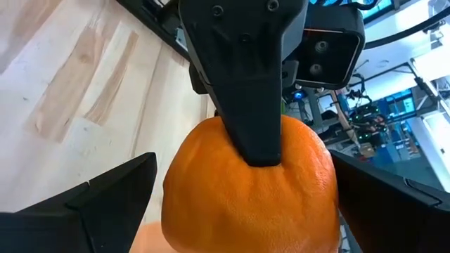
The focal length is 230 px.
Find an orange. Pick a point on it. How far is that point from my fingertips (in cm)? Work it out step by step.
Where the fingertips would meet: at (246, 163), depth ≈ 10.9 cm
Orange: at (241, 208), depth ≈ 6.9 cm
Ahead = object depth − fingertip depth = 6.9 − 10.9 = -4.0 cm
Right of the fingertips ≈ -0.5 cm
Down from the fingertips ≈ 0.7 cm
Total distance = √(ahead² + right² + down²) = √((-4.0)² + (-0.5)² + 0.7²) = 4.1 cm
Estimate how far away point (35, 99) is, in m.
0.287
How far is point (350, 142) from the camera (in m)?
3.562
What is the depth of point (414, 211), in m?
0.064
